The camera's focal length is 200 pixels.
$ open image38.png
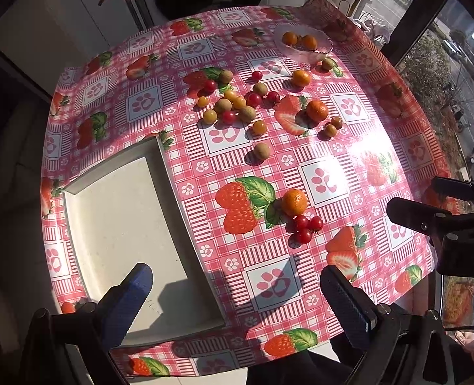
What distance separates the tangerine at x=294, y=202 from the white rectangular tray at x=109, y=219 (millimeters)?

They're about 292 mm apart.

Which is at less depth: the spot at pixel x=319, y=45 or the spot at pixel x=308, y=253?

The spot at pixel x=308, y=253 is nearer the lens.

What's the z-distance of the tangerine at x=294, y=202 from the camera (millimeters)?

Depth: 260 mm.

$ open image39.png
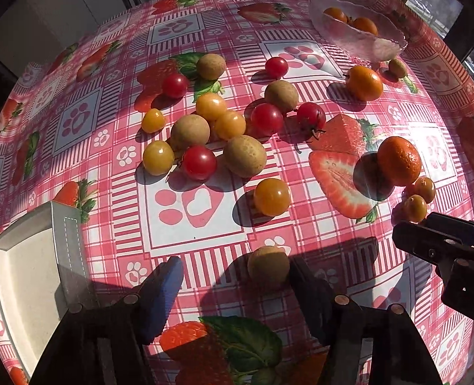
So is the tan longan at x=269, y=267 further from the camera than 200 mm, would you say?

no

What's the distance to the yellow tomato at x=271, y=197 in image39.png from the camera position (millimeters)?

115 mm from the camera.

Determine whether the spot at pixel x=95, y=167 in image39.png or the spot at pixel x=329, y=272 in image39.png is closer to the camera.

The spot at pixel x=329, y=272 in image39.png is in front.

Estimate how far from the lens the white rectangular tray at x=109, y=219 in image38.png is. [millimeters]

287 mm or so.

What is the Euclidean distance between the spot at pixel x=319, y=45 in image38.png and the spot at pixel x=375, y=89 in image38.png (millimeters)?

Around 160 mm.

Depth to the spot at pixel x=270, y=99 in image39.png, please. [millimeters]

134 mm, roughly.

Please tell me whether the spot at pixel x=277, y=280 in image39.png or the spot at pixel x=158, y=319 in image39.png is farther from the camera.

The spot at pixel x=277, y=280 in image39.png is the farther one.

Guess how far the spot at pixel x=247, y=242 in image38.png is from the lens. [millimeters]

Estimated at 281 mm.

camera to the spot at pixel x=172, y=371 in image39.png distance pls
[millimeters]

Around 102 mm.

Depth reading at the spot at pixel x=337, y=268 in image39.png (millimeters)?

That's 118 mm.

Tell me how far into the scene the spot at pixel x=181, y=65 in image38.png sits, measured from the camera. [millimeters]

Estimated at 354 mm.

